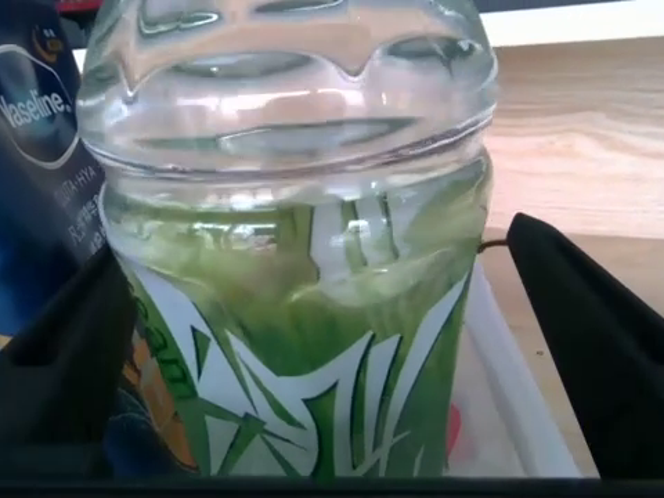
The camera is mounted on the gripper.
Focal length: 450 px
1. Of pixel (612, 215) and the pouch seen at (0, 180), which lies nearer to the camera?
the pouch seen at (0, 180)
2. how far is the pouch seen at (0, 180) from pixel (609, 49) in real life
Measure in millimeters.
Close to 384 mm.
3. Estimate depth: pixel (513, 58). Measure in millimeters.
348 mm or so.
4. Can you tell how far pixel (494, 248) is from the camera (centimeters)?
Roughly 39 cm.
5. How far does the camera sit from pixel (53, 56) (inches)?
About 4 in from the camera.
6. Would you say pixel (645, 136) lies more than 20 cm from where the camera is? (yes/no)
Yes
